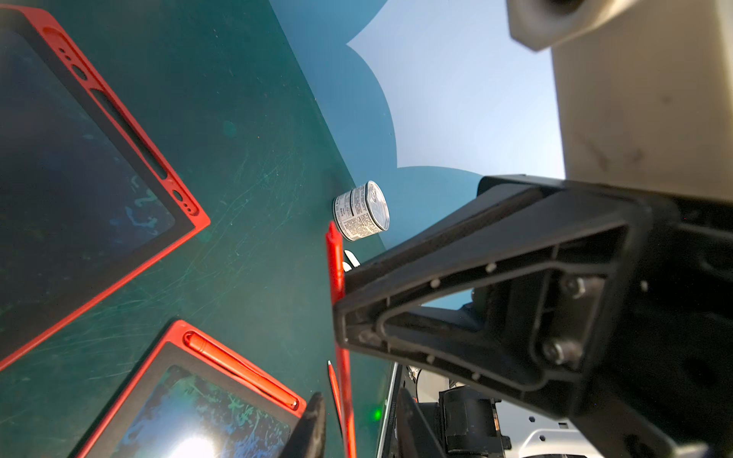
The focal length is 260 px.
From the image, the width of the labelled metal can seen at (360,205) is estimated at 8.4 cm.
